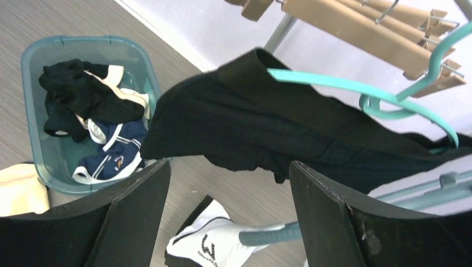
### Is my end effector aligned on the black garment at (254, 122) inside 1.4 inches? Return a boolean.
false

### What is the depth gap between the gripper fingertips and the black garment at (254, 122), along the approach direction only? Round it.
To be level with the black garment at (254, 122), the gripper must still advance 8 centimetres.

